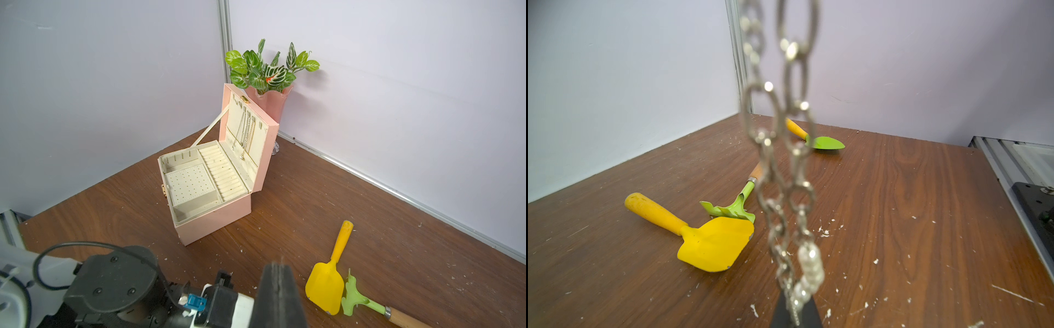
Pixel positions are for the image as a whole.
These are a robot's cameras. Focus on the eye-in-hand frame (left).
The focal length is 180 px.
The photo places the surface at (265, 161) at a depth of 42 cm.
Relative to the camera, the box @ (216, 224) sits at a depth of 45 cm.
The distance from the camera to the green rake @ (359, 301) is 38 cm.
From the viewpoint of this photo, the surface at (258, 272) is 41 cm away.
